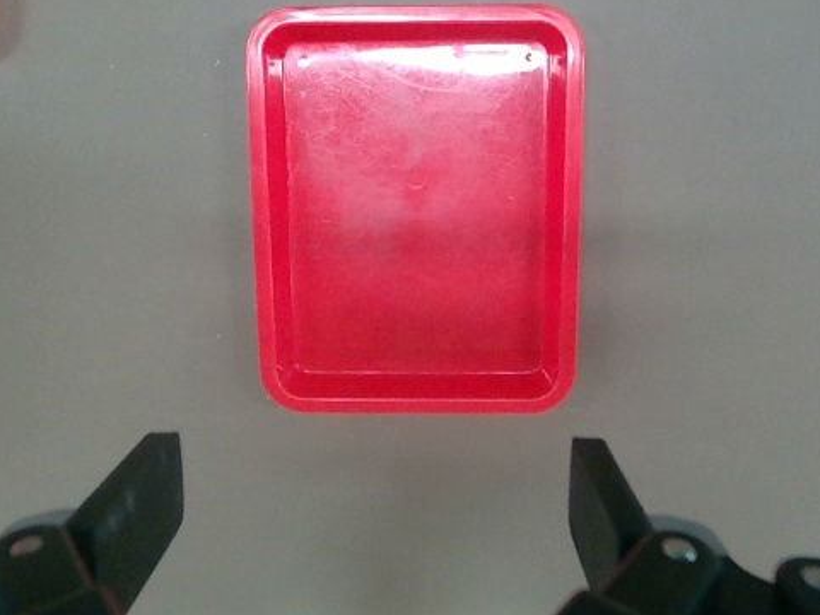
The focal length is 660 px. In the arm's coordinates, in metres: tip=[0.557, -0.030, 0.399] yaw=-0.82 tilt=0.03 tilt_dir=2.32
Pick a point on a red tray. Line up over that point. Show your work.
Red tray: pixel (414, 209)
Going straight down, the gripper lands at: (423, 226)
Offset right in the picture ~ -0.008 m
Offset up in the picture ~ 0.015 m
Picture right, in the arm's axes = (cos(yaw), sin(yaw)) = (cos(-0.82), sin(-0.82)) = (0.682, -0.731)
Picture up, in the arm's axes = (-sin(yaw), cos(yaw)) = (0.731, 0.682)
Move = offset right * picture right + offset up * picture up = -0.008 * (0.682, -0.731) + 0.015 * (0.731, 0.682) = (0.006, 0.016) m
New position = tip + move = (0.557, -0.030) + (0.006, 0.016) = (0.563, -0.014) m
Length of the move = sqrt(0.006**2 + 0.016**2) = 0.017 m
Lined up before the move (within 0.02 m)? 0.017 < 0.02, so yes
